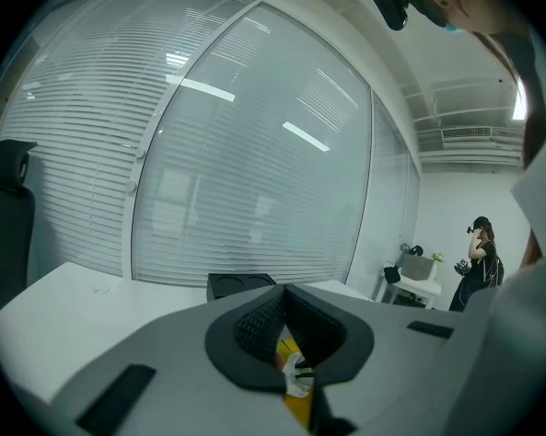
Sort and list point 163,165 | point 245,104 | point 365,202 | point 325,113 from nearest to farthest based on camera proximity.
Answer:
point 163,165 → point 245,104 → point 325,113 → point 365,202

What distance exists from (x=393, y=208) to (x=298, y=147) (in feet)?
3.889

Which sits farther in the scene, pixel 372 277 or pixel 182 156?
pixel 372 277

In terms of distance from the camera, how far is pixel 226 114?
15.79 inches

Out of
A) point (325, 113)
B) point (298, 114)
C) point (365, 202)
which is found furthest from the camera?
point (365, 202)

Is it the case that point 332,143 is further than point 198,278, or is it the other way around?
point 332,143

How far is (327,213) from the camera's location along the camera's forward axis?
64.7 cm

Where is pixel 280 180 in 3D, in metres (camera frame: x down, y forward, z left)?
(-0.143, 0.521, -0.028)

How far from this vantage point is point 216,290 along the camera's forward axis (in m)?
0.313

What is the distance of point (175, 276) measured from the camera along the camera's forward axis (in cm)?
39.2

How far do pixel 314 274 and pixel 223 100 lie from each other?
0.844 metres

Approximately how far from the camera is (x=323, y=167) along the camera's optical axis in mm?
606

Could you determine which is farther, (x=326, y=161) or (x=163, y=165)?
(x=326, y=161)

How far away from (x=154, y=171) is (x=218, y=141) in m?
0.221

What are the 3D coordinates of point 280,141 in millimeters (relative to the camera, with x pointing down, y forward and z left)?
(-299, 499, -27)

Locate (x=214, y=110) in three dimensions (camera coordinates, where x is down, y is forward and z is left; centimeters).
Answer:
(-35.9, 38.2, 20.0)

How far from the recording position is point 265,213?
51.3cm

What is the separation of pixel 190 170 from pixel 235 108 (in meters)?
0.270

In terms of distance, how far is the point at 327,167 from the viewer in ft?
2.022

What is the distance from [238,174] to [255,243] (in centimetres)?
25.4

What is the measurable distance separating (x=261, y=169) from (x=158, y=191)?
34.0cm

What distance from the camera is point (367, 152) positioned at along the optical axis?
0.762 metres

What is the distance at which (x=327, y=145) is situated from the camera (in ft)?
1.976
